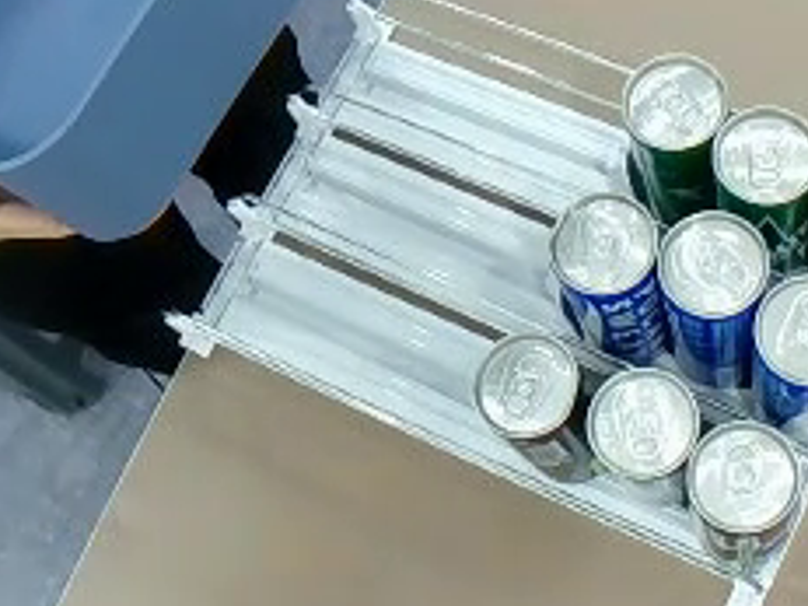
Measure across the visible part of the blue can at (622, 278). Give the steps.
Physical size ≈ 4.4 cm
Endpoints: (562, 285), (656, 275)
Apparent size = sqrt((656 - 562)^2 + (285 - 275)^2) = 95 px
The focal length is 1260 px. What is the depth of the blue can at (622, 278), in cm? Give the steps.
Distance = focal length * physical size / apparent size = 1260 * 4.4 / 95 = 58.4 cm
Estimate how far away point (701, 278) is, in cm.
57.1
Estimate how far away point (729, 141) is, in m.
0.584
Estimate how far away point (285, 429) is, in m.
0.734
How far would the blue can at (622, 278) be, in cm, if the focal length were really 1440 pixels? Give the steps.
Distance = focal length * physical size / apparent size = 1440 * 4.4 / 95 = 66.7 cm
